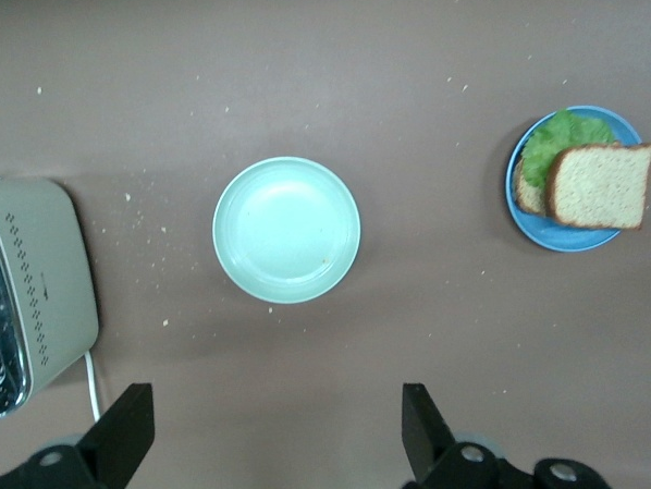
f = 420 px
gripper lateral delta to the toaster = Left: 28 centimetres.
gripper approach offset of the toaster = 27 centimetres.
